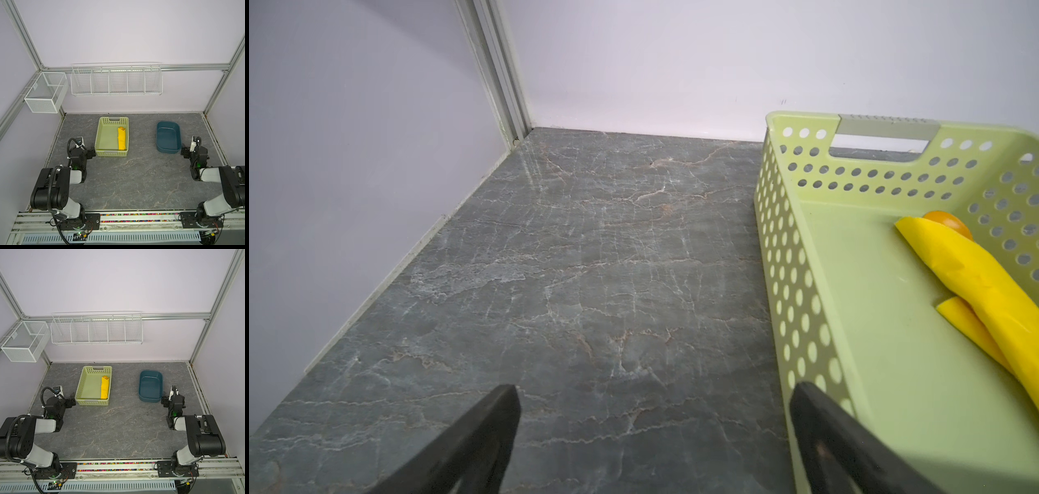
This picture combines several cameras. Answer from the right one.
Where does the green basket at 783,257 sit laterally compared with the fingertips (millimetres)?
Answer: To line the gripper up with the green basket at 783,257, it needs to move 87 mm to the right.
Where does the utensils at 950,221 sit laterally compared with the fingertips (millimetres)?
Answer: To line the gripper up with the utensils at 950,221, it needs to move 255 mm to the right.
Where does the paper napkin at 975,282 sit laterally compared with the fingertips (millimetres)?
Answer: To line the gripper up with the paper napkin at 975,282, it needs to move 230 mm to the right.
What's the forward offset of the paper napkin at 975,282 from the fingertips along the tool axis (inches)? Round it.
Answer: The remaining forward travel before the fingers are even with the paper napkin at 975,282 is 4 in.
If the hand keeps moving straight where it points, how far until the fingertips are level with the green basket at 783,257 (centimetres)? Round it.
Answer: Moving straight along its axis, the tool tip reaches the level of the green basket at 783,257 after 9 cm.
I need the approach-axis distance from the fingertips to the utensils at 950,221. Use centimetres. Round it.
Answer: Along the tool axis, the utensils at 950,221 sits beyond the tool tip by 15 cm.
